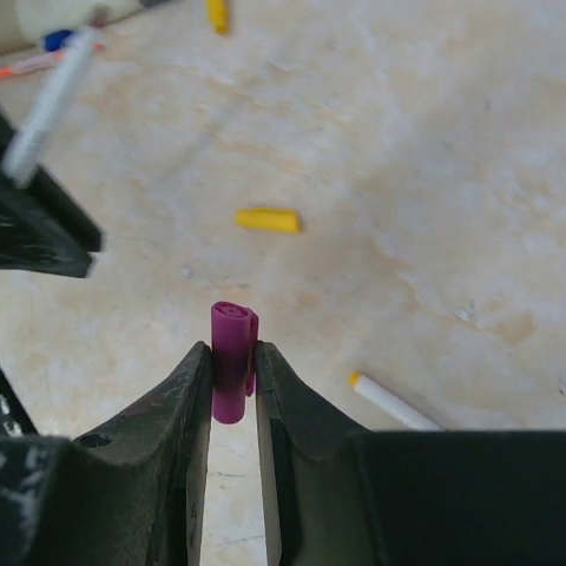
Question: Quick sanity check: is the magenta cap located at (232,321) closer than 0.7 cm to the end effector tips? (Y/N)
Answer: N

